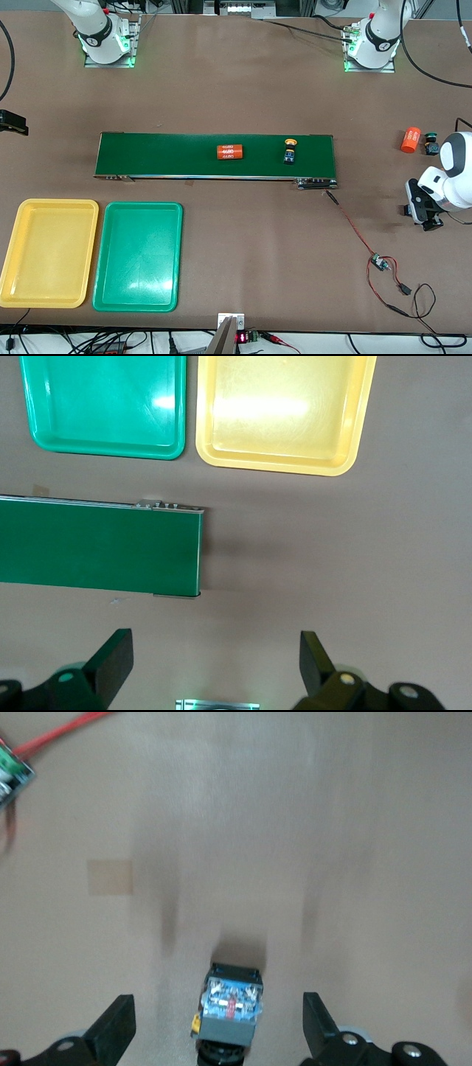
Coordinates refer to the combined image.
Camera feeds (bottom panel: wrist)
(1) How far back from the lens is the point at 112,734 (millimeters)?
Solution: Approximately 180 mm
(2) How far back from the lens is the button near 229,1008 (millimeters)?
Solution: Approximately 168 mm
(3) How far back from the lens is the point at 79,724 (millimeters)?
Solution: Approximately 179 mm
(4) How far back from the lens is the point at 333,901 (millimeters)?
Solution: Approximately 190 mm
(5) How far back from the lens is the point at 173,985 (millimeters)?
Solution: Approximately 193 mm
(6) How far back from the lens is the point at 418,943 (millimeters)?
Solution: Approximately 193 mm
